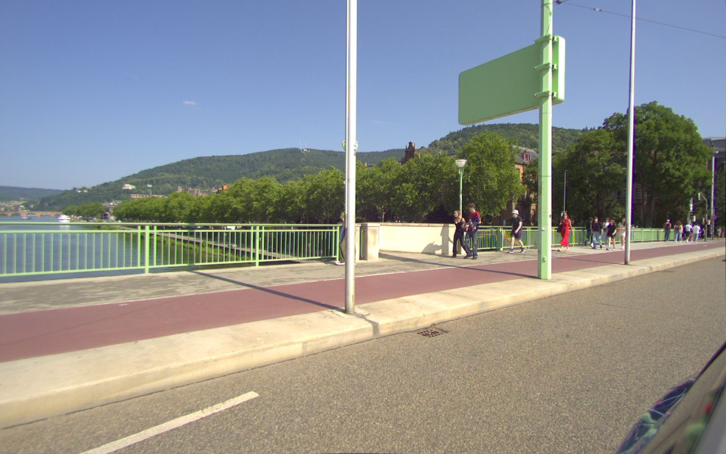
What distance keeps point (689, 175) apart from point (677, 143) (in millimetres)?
4669

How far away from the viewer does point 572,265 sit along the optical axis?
11538 mm

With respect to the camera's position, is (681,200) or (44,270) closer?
(44,270)

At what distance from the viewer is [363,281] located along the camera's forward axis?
7.74 meters

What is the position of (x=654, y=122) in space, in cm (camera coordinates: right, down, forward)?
(4298, -1400, 5445)

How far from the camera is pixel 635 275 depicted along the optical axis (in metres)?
11.2

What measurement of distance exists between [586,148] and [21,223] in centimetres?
6840

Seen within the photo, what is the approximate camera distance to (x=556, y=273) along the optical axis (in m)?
9.65

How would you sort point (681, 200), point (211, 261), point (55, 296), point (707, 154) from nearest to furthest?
1. point (55, 296)
2. point (211, 261)
3. point (707, 154)
4. point (681, 200)

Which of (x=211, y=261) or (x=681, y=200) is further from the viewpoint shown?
(x=681, y=200)

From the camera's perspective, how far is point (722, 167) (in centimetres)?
5883

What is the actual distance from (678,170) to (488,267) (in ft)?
195

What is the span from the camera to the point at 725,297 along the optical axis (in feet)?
25.8

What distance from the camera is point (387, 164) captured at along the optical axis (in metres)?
69.9

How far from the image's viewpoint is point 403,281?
7756 millimetres

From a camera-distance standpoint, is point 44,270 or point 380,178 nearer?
point 44,270

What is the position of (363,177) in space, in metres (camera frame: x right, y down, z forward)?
(1.08, -8.16, 70.03)

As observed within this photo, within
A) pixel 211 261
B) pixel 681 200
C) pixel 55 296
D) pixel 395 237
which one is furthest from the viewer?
pixel 681 200

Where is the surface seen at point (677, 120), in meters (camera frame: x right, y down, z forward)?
(46.98, -14.42, 55.29)

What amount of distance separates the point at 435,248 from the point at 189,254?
8702 mm

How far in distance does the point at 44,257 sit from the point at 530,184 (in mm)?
72926

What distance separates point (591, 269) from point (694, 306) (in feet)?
12.8

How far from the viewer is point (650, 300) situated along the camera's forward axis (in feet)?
24.7
